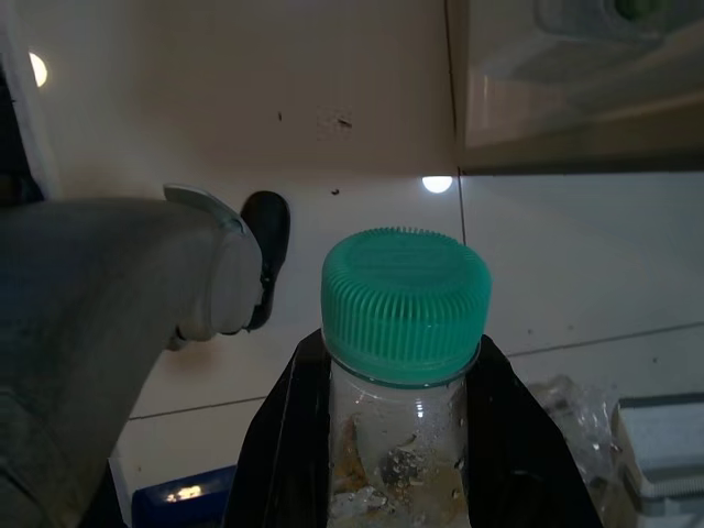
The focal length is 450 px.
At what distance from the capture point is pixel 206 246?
0.846 feet

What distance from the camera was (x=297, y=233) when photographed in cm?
67.6

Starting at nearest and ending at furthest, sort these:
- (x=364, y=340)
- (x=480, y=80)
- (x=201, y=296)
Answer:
(x=364, y=340)
(x=201, y=296)
(x=480, y=80)

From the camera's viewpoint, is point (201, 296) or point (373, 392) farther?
point (201, 296)

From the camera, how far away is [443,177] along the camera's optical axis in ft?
2.243

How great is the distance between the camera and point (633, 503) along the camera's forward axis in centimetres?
73.7

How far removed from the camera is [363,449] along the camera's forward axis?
0.080 m

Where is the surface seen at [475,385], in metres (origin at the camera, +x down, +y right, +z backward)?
(0.023, 0.022, -0.080)

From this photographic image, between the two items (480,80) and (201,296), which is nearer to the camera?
(201,296)

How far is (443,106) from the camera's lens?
66.0 centimetres

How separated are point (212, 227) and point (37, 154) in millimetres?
497

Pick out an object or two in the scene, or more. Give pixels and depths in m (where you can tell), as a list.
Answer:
- pale floor tiles (572, 252)
- green cap (406, 301): 0.067 m

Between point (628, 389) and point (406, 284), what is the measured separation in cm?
89.9

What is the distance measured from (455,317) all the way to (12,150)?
73.1cm

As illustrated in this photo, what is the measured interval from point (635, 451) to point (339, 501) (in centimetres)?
87.4

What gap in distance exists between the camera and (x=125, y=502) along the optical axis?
27.56 inches

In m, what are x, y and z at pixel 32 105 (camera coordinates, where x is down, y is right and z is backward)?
(-0.205, -0.432, -0.597)

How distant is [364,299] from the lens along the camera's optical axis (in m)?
0.068
